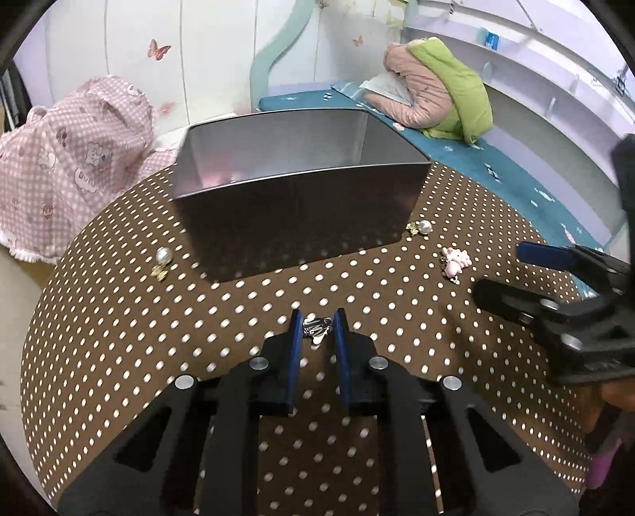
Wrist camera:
> How far off is the spot at pixel (331, 81) from whoever took this picture in cm?
131.6
> How far is the spot at pixel (148, 295) from where the picture was taken in cm?
13.1
> Checking: how far is the spot at pixel (301, 293) from my camera right now in cm?
14.2
> Which is nearer to us in this shot, the spot at pixel (485, 312) or the spot at pixel (353, 442)?
spot at pixel (353, 442)
> i need the depth for the spot at pixel (194, 153)
(Unit: cm)
14.5
